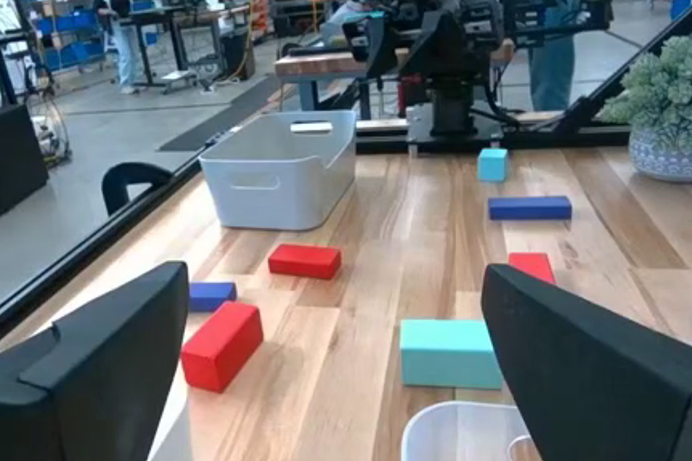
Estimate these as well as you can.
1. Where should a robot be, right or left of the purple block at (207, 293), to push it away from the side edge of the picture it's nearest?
Left.
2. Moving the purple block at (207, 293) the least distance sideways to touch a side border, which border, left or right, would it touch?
Left.
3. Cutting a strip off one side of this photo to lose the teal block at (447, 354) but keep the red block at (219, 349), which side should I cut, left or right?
Right.
